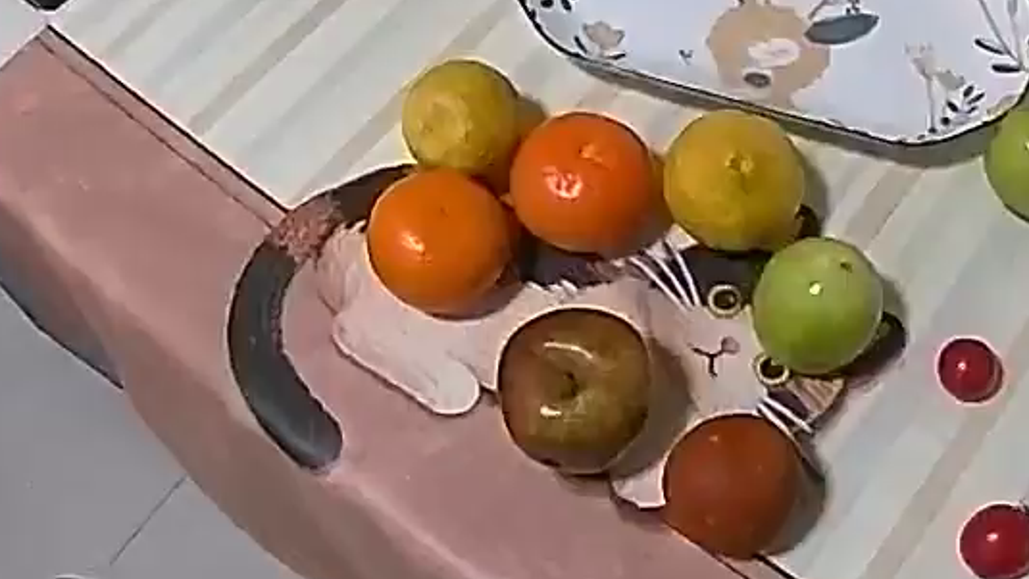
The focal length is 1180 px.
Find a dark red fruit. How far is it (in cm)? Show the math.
Position in the image: (729, 483)
Edges: (679, 439), (797, 532)
Apparent size = √((797 − 679)² + (532 − 439)²) = 150 px
Physical size ≈ 5.9 cm
Depth = focal length × physical size ÷ apparent size = 1180 × 5.9 ÷ 150 = 46.4 cm
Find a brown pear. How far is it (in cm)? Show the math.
Position in the image: (576, 393)
Edges: (563, 473), (587, 307)
Apparent size = √((587 − 563)² + (473 − 307)²) = 168 px
Physical size ≈ 6.5 cm
Depth = focal length × physical size ÷ apparent size = 1180 × 6.5 ÷ 168 = 45.7 cm
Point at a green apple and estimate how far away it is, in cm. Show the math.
Position in the image: (816, 306)
Edges: (767, 361), (868, 260)
Apparent size = √((868 − 767)² + (361 − 260)²) = 143 px
Physical size ≈ 5.8 cm
Depth = focal length × physical size ÷ apparent size = 1180 × 5.8 ÷ 143 = 47.9 cm
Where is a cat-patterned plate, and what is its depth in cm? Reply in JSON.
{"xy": [283, 349], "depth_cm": 51.7}
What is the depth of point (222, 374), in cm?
51.1
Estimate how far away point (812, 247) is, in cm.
48.0
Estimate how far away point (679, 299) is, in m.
0.526
